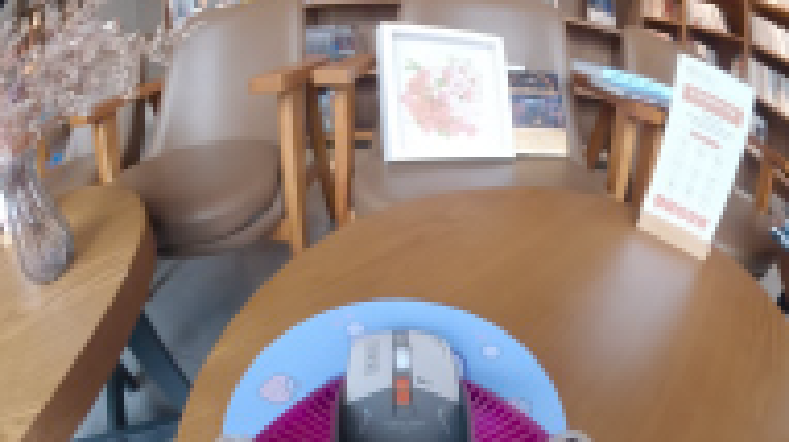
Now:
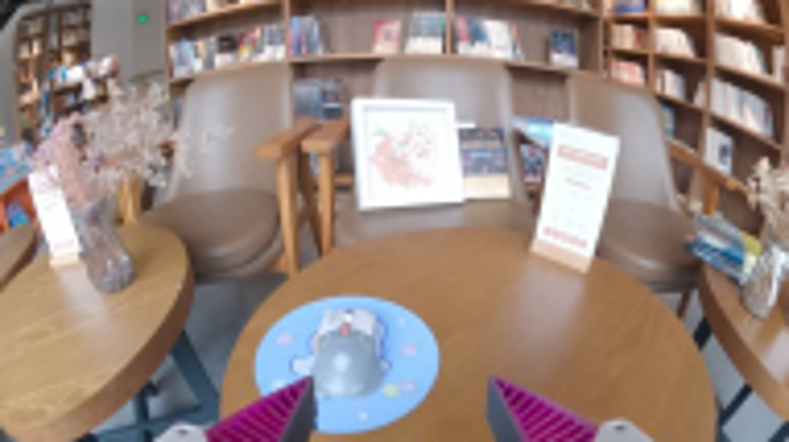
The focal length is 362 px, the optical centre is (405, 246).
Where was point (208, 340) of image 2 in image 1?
[198, 321]
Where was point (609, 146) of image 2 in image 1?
[743, 95]
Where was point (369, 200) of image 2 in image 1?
[399, 149]
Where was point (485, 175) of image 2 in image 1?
[538, 127]
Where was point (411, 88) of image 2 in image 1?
[449, 20]
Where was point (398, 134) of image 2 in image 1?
[435, 70]
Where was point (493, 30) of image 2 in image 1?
out of view
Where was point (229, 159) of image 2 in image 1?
[224, 105]
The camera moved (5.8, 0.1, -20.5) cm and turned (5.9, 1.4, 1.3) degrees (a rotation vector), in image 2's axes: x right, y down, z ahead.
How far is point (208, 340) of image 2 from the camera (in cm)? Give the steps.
In image 1: (198, 321)
Lens distortion: too large to triangulate
Depth by eye ≈ 108.1 cm
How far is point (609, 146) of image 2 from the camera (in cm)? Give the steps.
In image 1: (743, 95)
Lens distortion: too large to triangulate
Depth by eye ≈ 44.2 cm
